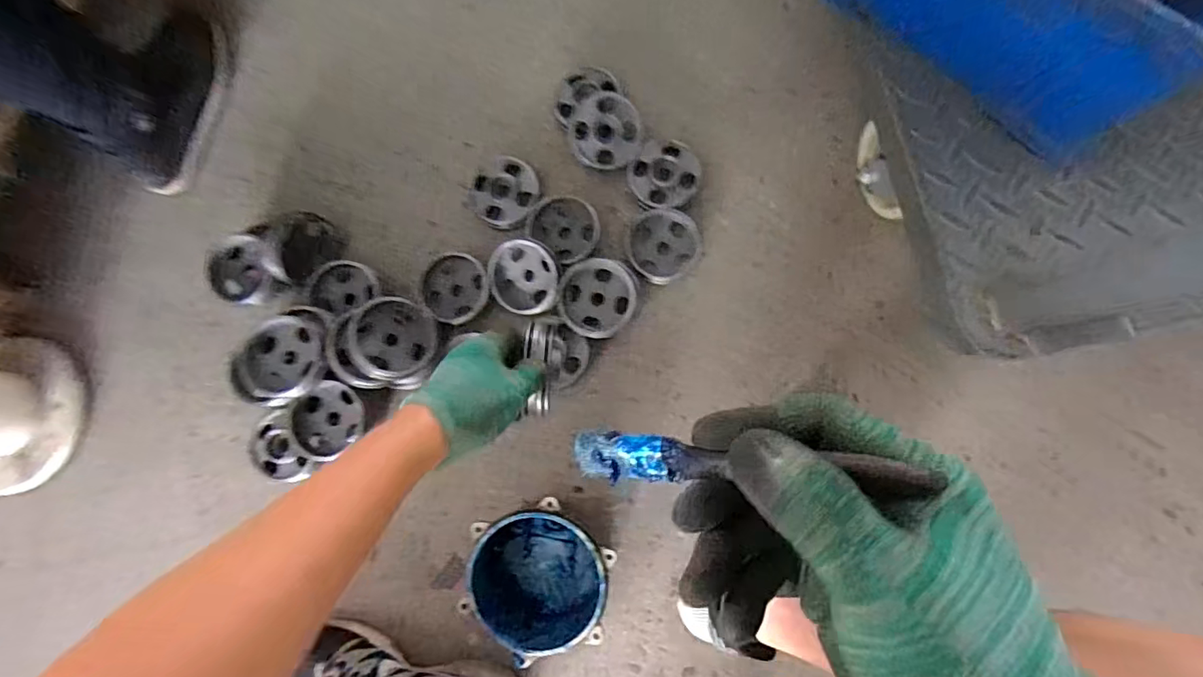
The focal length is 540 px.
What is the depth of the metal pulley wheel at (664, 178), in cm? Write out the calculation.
Edge pixels: (626, 174), (702, 174)
True size ~ 9.5 cm
Apparent size = 702 - 626 = 76 px
Depth = focal length * true size / apparent size = 540 * 9.5 / 76 = 67.5 cm
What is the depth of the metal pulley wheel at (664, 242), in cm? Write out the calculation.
Edge pixels: (626, 247), (702, 247)
True size ~ 9.2 cm
Apparent size = 702 - 626 = 76 px
Depth = focal length * true size / apparent size = 540 * 9.2 / 76 = 65.4 cm
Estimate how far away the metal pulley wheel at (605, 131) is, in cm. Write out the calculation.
Edge pixels: (605, 90), (605, 170)
True size ~ 9.8 cm
Apparent size = 170 - 90 = 80 px
Depth = focal length * true size / apparent size = 540 * 9.8 / 80 = 66.2 cm
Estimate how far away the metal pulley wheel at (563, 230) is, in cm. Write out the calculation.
Edge pixels: (525, 230), (601, 231)
True size ~ 9.3 cm
Apparent size = sqrt((601 - 525)**2 + (231 - 230)**2) = 76 px
Depth = focal length * true size / apparent size = 540 * 9.3 / 76 = 66.1 cm
